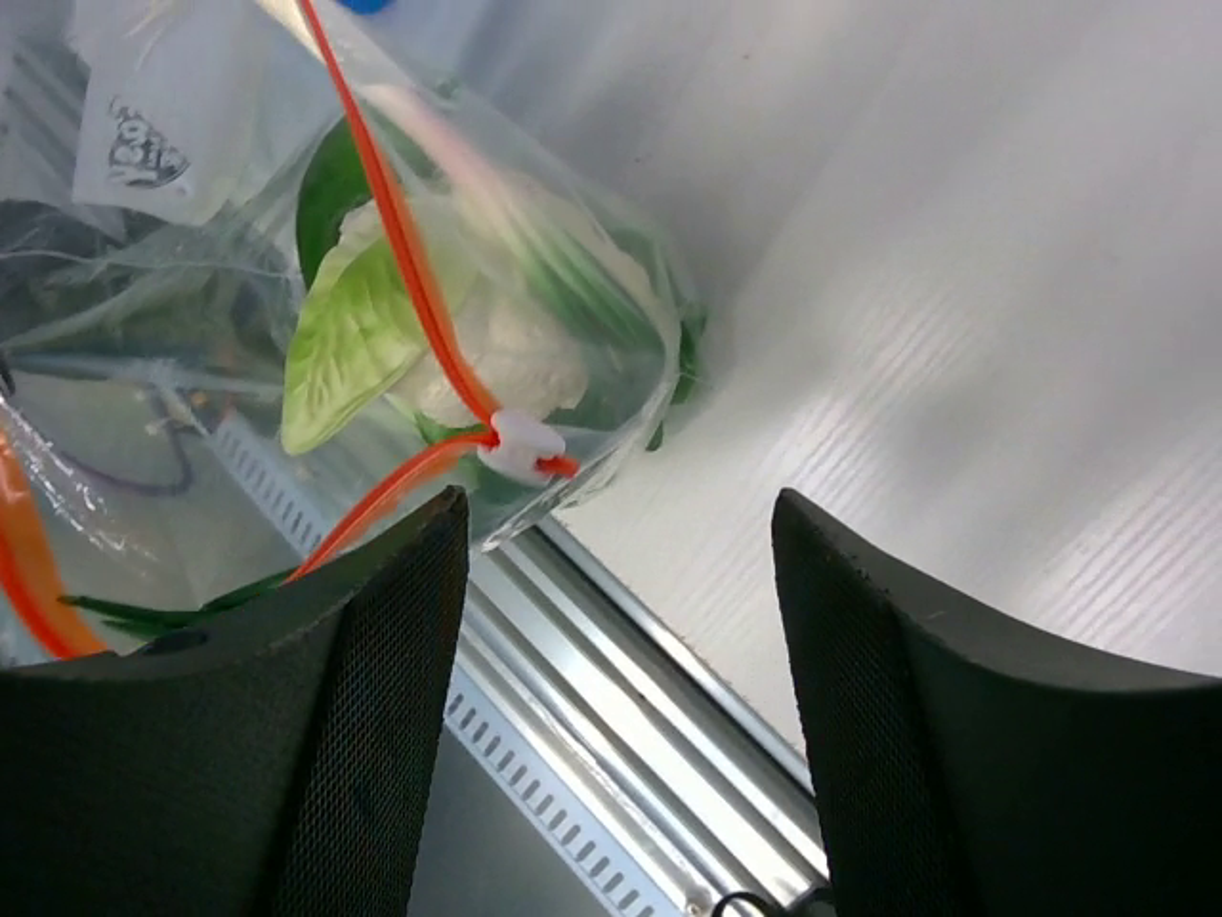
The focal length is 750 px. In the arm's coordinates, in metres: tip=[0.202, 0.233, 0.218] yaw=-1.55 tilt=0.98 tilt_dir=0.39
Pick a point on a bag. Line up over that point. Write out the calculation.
Bag: pixel (384, 306)
Where the gripper would land: (843, 443)
Offset right in the image ≈ -0.100 m
Offset up in the image ≈ 0.049 m
Image right, in the arm's axes = (cos(yaw), sin(yaw)) = (cos(-1.55), sin(-1.55)) = (0.021, -1.000)
Image up, in the arm's axes = (-sin(yaw), cos(yaw)) = (1.000, 0.021)
Move = offset right · image right + offset up · image up = -0.100 · (0.021, -1.000) + 0.049 · (1.000, 0.021) = (0.047, 0.101) m
Target = tip + move = (0.202, 0.233) + (0.047, 0.101) = (0.249, 0.334) m
Length of the move = √(0.047² + 0.101²) = 0.111 m
Lined up before moving (within 0.02 m)? 0.111 ≥ 0.02, so no
